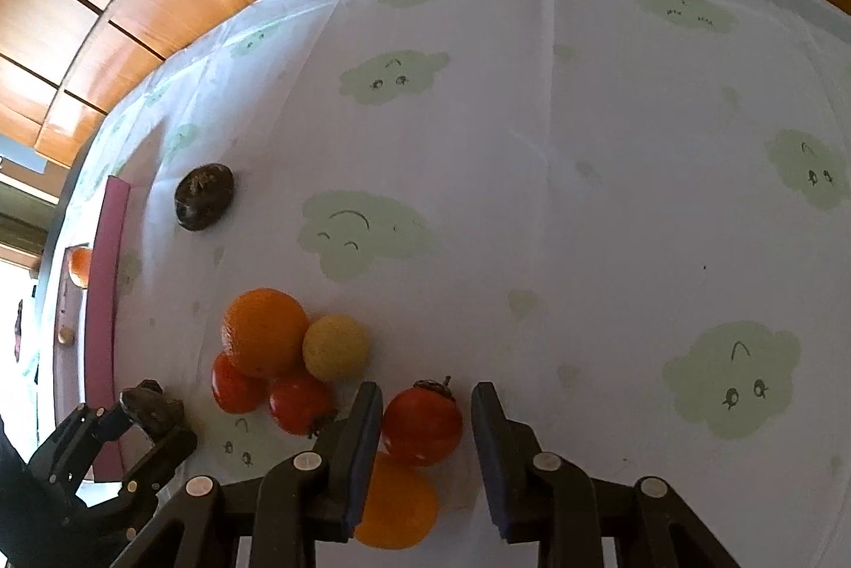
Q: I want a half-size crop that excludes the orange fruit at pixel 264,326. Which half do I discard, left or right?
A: left
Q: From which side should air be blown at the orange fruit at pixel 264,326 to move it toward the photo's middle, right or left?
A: left
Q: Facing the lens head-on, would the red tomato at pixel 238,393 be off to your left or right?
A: right
